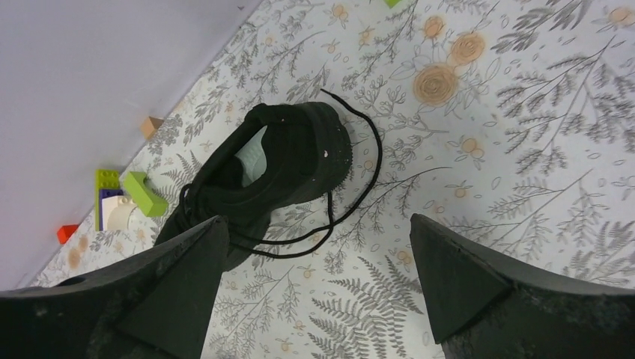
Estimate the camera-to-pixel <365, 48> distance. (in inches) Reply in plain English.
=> The estimated depth of pixel <365, 48> from the camera is 13.2 in.
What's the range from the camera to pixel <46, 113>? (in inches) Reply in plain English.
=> Measured from the camera, pixel <46, 113> is 15.0 in away.
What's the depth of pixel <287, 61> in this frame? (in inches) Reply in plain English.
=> The camera sees pixel <287, 61> at a depth of 14.9 in.
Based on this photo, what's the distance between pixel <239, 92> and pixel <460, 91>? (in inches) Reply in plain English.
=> Between pixel <239, 92> and pixel <460, 91>, the distance is 10.2 in.
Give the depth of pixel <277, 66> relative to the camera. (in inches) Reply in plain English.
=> Looking through the camera, pixel <277, 66> is about 15.2 in away.
